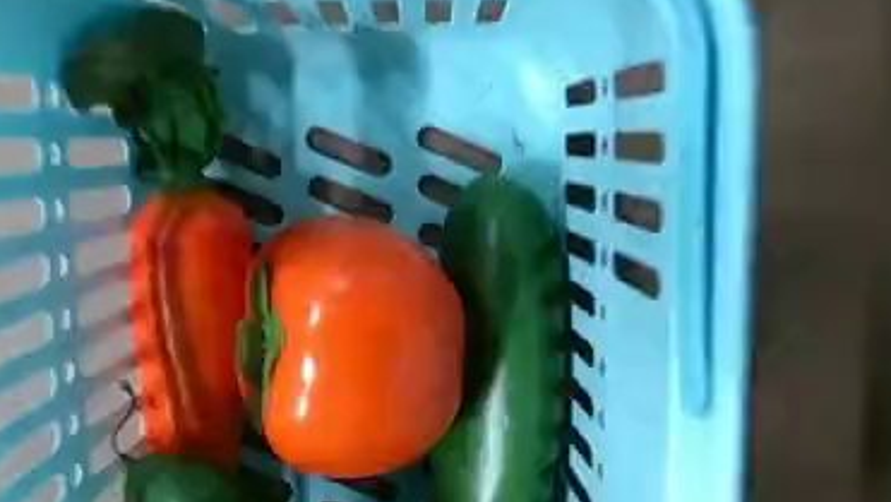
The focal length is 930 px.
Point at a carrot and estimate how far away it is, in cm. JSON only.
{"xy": [188, 330], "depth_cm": 31.6}
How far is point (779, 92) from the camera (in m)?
0.34
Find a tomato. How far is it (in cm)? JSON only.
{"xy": [354, 349], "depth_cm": 27.3}
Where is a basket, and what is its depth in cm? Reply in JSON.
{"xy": [704, 188], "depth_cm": 19.7}
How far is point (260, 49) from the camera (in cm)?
33.7
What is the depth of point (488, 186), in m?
0.32
